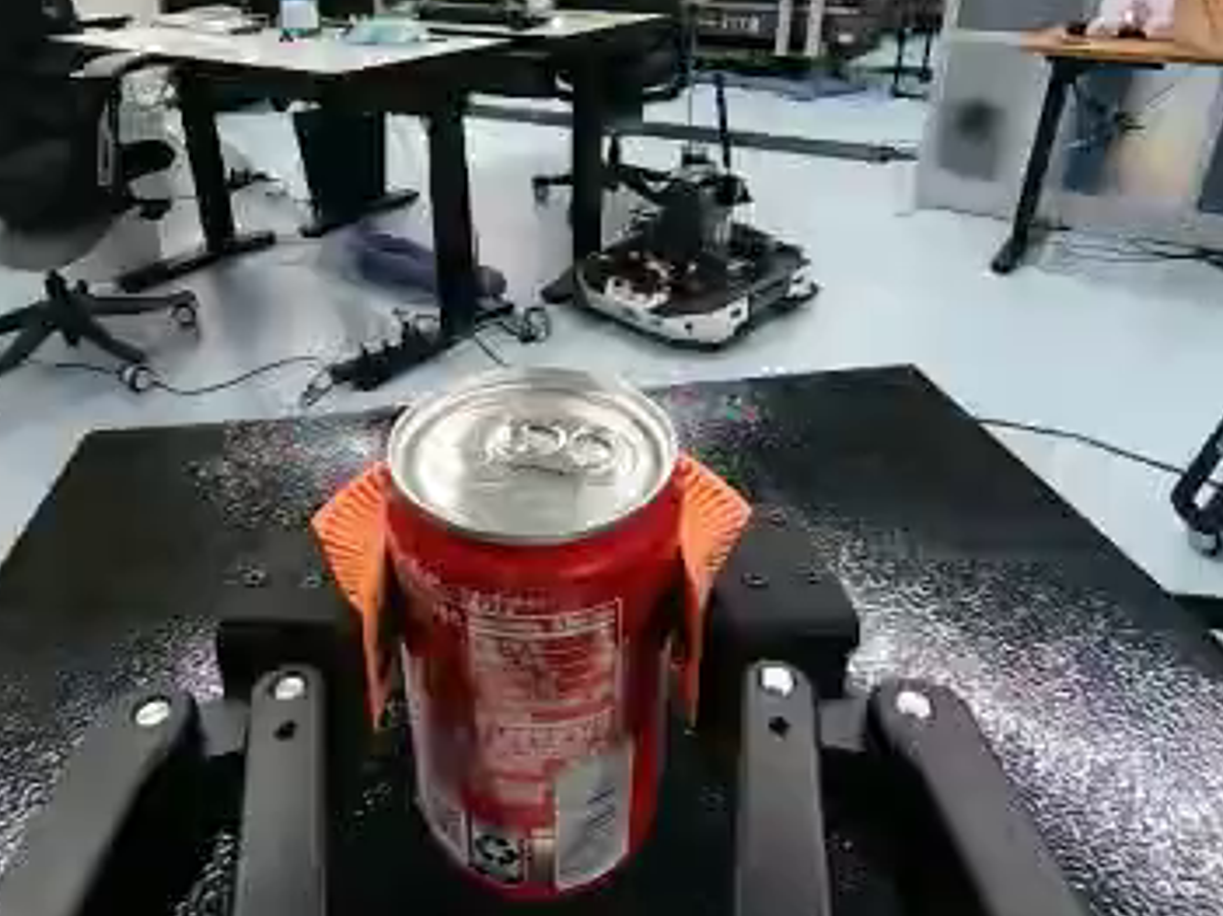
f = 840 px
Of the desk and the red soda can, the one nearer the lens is the red soda can.
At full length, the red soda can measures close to 113 mm.
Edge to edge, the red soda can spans 50 mm.
